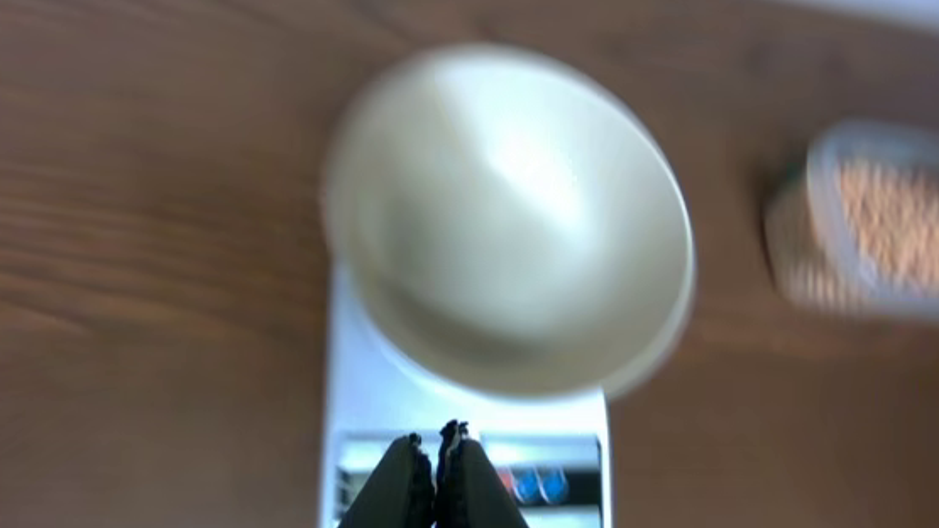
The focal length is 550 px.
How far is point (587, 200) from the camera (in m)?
0.305
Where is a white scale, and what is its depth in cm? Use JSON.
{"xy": [545, 440], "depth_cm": 29.2}
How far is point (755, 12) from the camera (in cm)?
49.1
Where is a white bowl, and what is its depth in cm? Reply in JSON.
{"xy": [508, 224], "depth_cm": 30.7}
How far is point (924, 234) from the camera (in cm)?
36.3
